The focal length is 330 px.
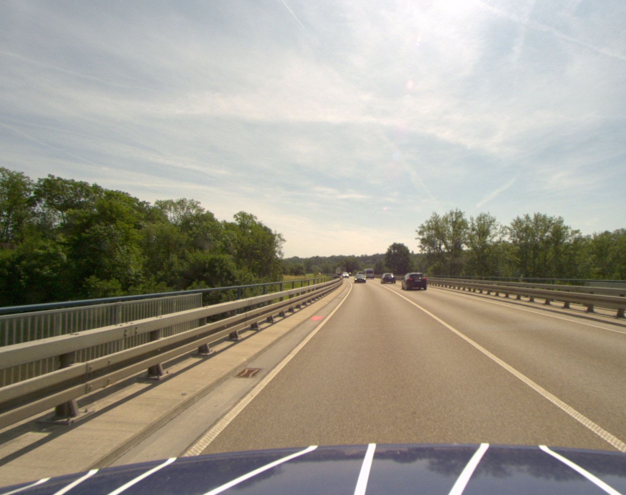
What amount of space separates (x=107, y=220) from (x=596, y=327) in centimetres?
6281

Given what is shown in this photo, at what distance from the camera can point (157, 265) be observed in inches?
3221

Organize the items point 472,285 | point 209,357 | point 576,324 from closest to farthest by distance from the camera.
point 209,357, point 576,324, point 472,285

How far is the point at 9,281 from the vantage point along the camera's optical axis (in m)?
50.7

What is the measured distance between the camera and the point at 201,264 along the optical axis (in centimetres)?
5743

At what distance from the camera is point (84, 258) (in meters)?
57.4

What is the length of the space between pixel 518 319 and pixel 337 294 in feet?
52.5

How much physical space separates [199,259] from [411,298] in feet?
145

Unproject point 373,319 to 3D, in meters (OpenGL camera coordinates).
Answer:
(2.23, -2.54, -11.41)

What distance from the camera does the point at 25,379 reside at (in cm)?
329

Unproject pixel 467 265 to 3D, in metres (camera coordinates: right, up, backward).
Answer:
(34.95, -3.83, -69.69)

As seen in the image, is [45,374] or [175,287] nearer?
[45,374]

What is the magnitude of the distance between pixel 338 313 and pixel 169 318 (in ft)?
25.9

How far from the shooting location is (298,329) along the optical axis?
394 inches

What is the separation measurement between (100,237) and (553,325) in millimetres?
57493

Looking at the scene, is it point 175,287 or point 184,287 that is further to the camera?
point 184,287

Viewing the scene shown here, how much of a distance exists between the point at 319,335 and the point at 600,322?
313 inches

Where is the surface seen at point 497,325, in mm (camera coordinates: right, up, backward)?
(5500, -2275, -8908)

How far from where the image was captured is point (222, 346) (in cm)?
747

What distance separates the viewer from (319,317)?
12.8 meters

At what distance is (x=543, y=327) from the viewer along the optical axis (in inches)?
321

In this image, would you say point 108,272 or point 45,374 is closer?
point 45,374

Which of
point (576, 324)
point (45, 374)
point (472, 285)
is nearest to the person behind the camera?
point (45, 374)
